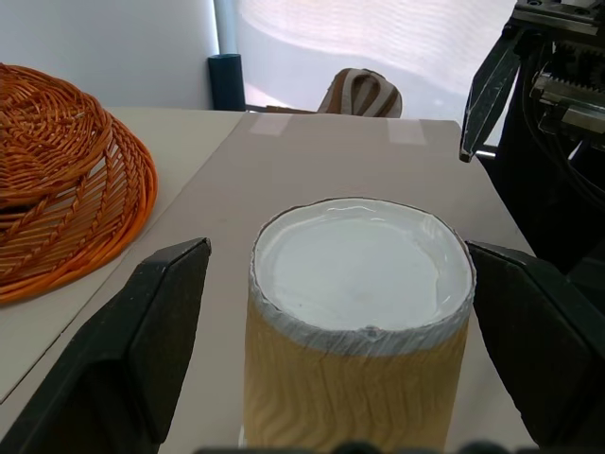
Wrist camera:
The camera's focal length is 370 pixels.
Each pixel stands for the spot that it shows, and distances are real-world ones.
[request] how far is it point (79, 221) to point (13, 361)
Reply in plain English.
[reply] The distance is about 11.5 cm.
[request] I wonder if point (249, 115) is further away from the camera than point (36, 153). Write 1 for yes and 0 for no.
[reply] 1
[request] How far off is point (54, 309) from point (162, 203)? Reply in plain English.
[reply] Roughly 16.4 cm.
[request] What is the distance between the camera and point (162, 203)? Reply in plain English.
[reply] It's about 41.6 cm away.
